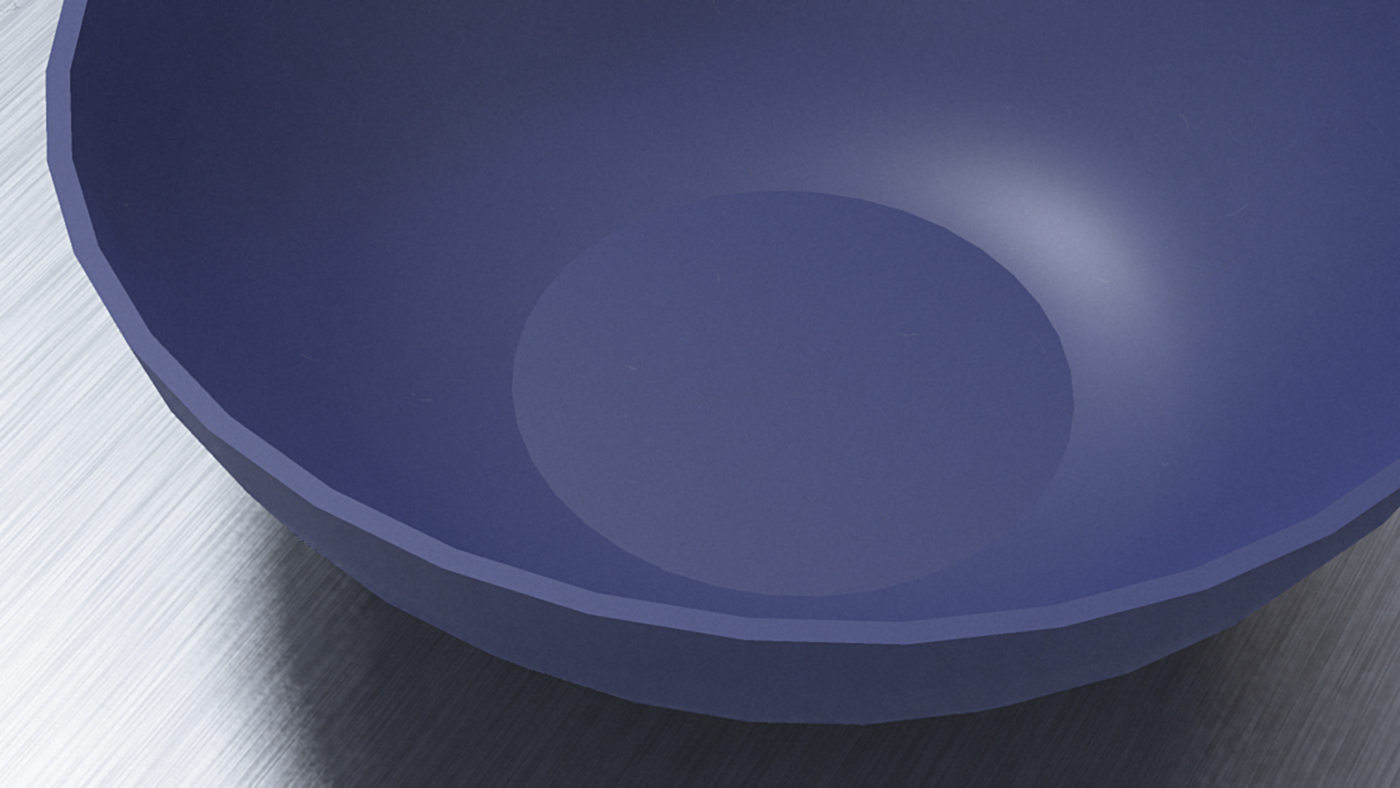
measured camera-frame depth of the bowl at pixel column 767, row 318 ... 430 mm
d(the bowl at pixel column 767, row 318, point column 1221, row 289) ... 64 mm
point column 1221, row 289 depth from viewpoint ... 423 mm
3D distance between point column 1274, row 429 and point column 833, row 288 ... 70 mm
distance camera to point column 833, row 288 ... 435 mm
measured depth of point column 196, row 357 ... 375 mm
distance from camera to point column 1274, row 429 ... 399 mm
